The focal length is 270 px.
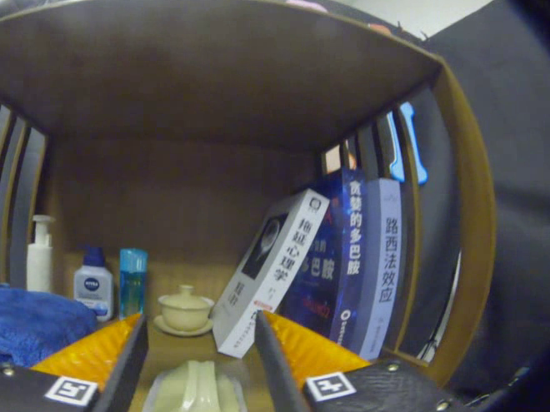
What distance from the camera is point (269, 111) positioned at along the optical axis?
363 millimetres

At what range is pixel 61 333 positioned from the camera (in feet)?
0.555

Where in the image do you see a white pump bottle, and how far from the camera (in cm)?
(41, 255), 29.4 cm

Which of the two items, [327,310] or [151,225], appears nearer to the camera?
[327,310]

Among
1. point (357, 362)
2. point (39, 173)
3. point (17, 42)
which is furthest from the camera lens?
point (39, 173)

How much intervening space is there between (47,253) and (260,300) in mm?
332

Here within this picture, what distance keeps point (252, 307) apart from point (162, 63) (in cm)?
32.9

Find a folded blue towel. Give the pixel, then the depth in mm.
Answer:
[5, 320], 128 mm

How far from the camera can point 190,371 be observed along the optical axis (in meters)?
0.158

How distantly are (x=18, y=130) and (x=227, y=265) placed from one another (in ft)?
1.468

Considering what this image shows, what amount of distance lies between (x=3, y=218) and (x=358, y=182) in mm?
505

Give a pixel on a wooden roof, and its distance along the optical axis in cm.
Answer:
(197,67), 25.2 cm

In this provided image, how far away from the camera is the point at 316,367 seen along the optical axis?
86 mm

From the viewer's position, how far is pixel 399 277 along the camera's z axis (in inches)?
11.56

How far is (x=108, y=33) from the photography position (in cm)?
16.9

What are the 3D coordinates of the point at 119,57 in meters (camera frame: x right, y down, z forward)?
(-0.147, -0.183, 0.208)

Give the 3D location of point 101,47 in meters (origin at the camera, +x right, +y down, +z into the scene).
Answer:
(-0.157, -0.187, 0.186)

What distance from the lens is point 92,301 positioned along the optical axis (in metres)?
0.318

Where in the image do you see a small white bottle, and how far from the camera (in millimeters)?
[93, 285], 323 millimeters

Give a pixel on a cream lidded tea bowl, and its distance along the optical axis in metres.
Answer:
(185, 309), 0.325 metres

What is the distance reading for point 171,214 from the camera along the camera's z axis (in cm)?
44.0

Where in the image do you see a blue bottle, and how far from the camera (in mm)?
(132, 281), 328 mm

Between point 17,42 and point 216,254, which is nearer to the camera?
point 17,42
